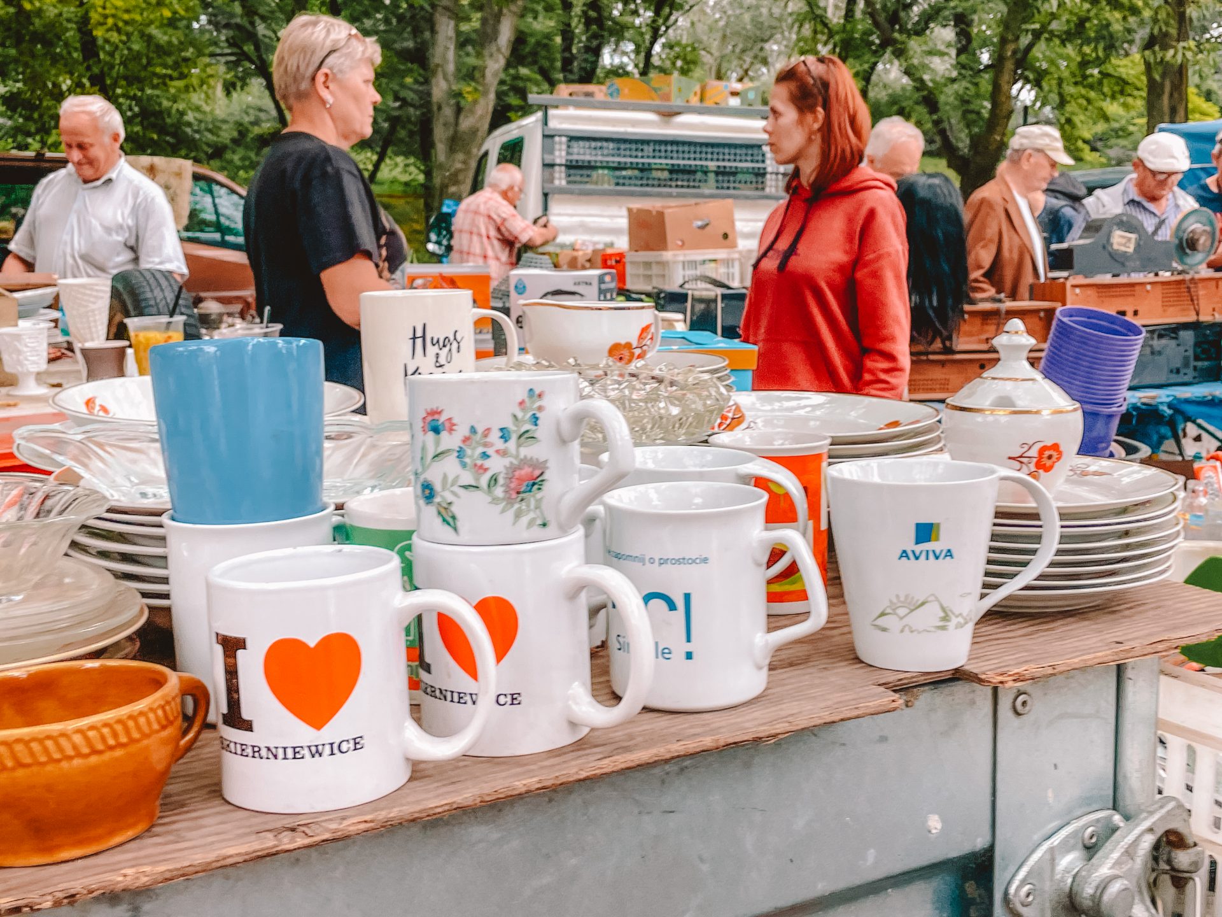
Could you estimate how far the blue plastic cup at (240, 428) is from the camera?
32.0 in
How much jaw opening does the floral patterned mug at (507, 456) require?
3.1 in
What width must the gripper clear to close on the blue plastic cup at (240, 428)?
3.4 in
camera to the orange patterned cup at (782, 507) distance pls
36.7 in
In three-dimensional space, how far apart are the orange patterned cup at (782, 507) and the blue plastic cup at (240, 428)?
11.6 in
